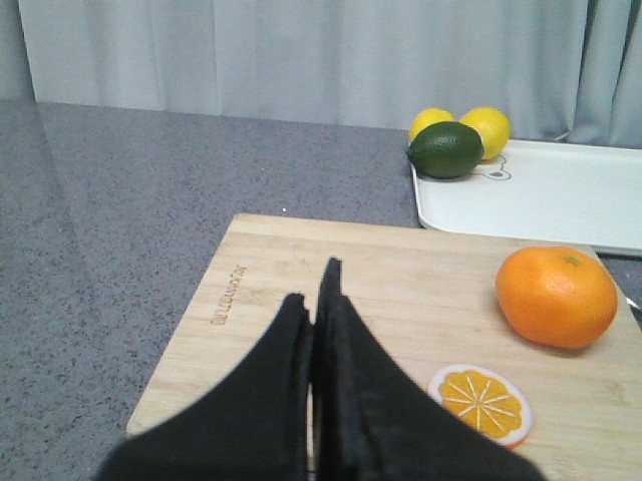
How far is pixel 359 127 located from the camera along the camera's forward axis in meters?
0.75

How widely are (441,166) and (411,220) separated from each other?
3.77 inches

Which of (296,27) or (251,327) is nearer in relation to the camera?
(251,327)

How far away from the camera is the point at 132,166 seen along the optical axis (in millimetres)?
596

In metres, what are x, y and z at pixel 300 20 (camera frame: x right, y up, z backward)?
(-0.030, 0.275, -0.687)

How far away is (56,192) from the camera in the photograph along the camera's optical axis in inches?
20.88

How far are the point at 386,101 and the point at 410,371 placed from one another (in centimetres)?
50.6

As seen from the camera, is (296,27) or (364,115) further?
(364,115)

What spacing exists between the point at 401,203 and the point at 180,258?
0.795ft

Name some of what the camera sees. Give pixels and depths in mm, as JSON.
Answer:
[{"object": "board", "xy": [302, 282], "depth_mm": 385}, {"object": "orange", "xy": [557, 295], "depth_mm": 312}]

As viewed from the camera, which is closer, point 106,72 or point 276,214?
point 276,214

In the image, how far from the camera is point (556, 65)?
2.242 feet

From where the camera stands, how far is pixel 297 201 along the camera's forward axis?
0.54 meters

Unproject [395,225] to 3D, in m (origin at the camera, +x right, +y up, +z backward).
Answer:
(0.075, -0.008, -0.498)

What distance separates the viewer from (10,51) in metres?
0.75

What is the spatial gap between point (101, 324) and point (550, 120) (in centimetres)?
65.1

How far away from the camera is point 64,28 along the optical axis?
726mm

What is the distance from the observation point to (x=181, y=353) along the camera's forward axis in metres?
0.32
